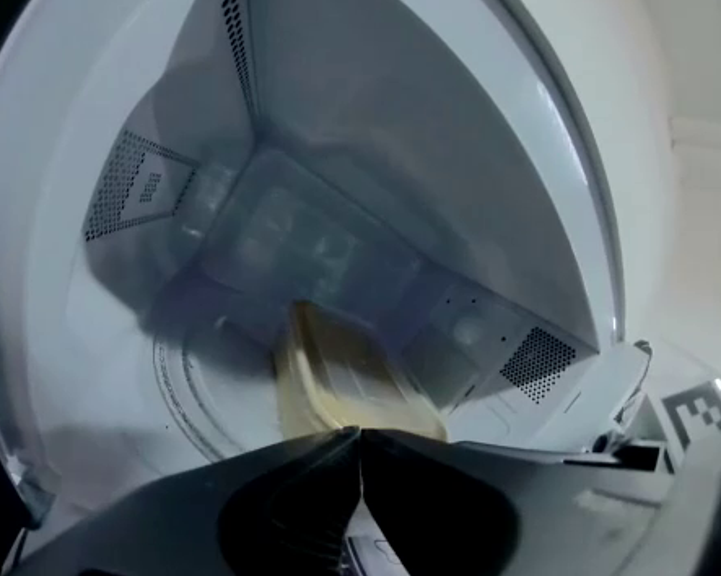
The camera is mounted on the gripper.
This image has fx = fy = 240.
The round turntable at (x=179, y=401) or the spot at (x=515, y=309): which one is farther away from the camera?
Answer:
the spot at (x=515, y=309)
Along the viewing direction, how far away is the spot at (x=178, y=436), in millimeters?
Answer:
90 mm
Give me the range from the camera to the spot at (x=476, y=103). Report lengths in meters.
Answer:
0.054 m
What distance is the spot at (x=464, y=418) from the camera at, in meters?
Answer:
0.213 m
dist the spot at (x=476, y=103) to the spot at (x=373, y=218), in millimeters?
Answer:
283 mm
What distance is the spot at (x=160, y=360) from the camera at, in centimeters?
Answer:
12.0 cm
